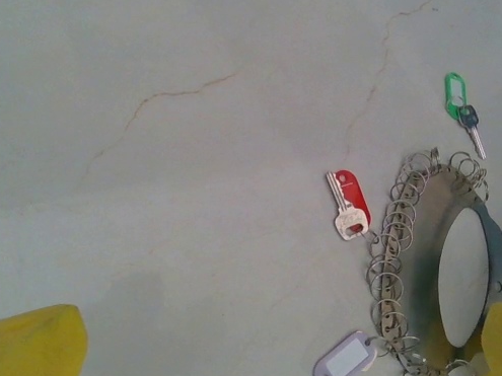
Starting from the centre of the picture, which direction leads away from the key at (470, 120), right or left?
left

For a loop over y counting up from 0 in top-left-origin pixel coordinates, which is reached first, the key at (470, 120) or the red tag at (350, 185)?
the key

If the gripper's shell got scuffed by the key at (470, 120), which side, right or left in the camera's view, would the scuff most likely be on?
right

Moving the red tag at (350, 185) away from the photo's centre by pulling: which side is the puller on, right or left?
right

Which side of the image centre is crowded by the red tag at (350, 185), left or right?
right

